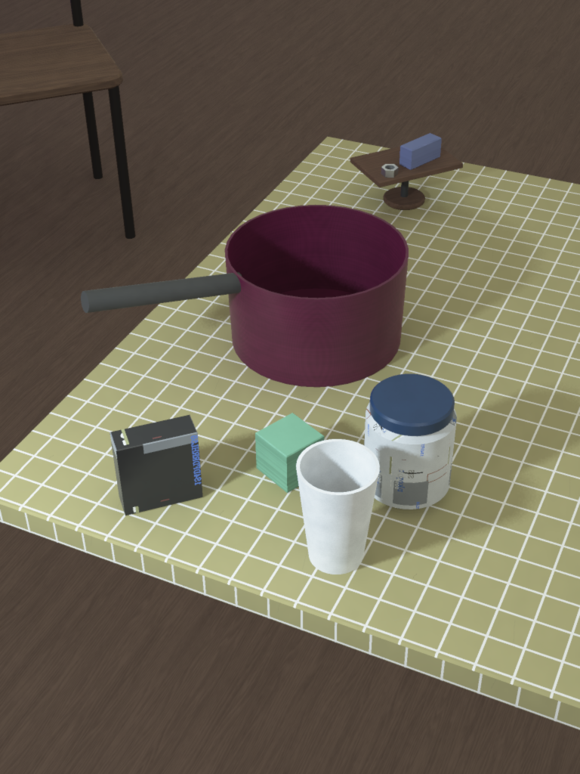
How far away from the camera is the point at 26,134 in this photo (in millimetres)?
3539

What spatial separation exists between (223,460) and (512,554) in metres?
0.298

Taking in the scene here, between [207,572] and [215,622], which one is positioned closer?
[207,572]

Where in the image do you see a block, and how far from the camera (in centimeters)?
(420,151), 145.3 centimeters

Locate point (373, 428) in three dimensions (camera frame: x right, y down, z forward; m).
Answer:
(0.076, 0.037, 1.001)

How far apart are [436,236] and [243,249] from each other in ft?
1.021

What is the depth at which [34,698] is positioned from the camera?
1.822 metres

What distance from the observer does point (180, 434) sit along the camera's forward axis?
3.296 feet

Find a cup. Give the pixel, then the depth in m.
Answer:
[335, 512], 0.918 m

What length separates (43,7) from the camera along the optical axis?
4.489m

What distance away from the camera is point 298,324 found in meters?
1.141

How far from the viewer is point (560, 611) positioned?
0.940 metres

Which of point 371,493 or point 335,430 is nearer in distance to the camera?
point 371,493

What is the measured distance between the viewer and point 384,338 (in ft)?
3.903

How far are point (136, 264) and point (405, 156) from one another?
61.11 inches

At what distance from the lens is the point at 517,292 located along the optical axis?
133.4 centimetres

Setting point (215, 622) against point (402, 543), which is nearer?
point (402, 543)

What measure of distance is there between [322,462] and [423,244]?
545mm

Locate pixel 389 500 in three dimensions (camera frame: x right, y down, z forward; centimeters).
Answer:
(9.3, 10.7, 103.2)
